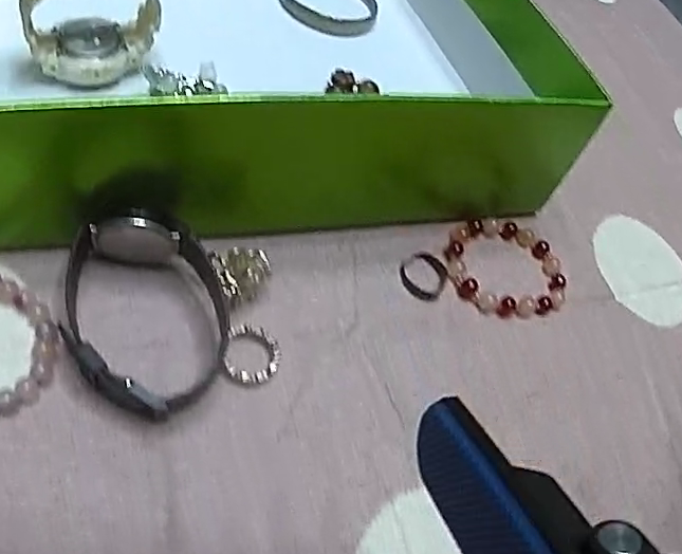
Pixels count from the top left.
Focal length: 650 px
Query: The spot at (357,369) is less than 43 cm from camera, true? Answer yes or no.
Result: yes
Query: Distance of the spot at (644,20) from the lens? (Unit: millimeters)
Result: Around 534 mm.
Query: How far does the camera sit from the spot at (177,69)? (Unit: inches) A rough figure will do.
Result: Around 12 in.
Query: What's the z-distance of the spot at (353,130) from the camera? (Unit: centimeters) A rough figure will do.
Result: The camera is 22 cm from the spot at (353,130).
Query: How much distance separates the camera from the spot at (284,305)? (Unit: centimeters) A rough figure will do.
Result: The depth is 25 cm.
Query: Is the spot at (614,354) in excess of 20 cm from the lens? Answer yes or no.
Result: yes
